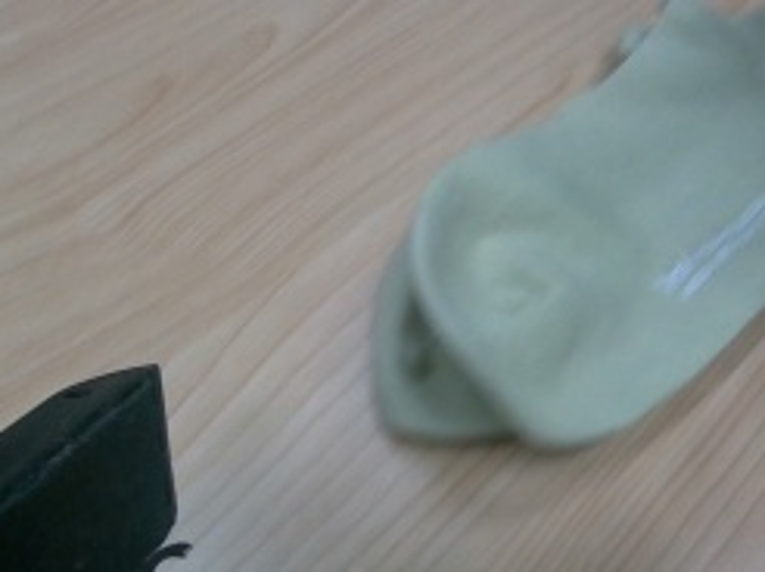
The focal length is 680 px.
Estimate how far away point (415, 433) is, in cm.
15.3
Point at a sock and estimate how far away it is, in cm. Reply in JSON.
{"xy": [617, 228], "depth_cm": 18.3}
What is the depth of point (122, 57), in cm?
22.7
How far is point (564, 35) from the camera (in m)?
0.24
